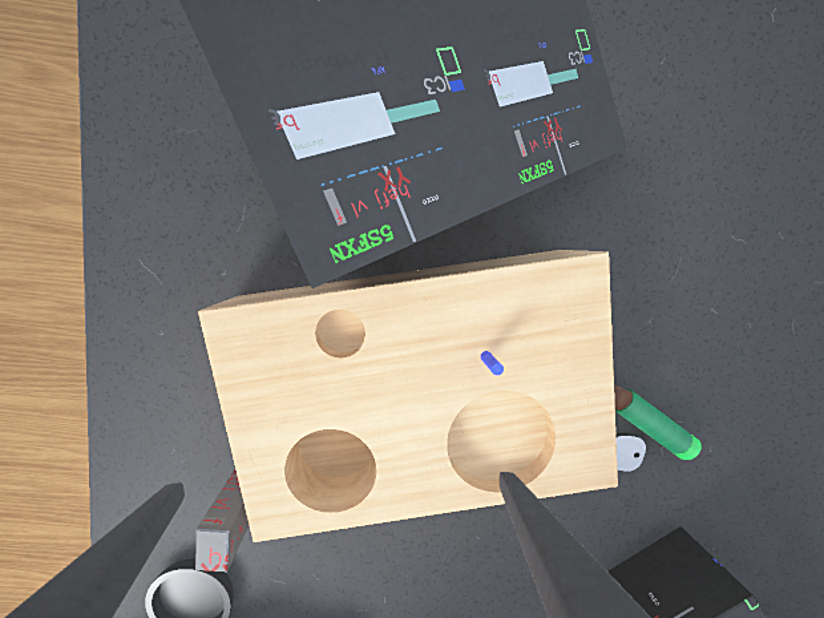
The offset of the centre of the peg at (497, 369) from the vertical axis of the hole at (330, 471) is 9.5 cm.
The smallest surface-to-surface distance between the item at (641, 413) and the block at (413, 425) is 0.7 cm.
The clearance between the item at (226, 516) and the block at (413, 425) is 0.9 cm.
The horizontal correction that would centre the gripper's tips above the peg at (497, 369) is 5.8 cm.
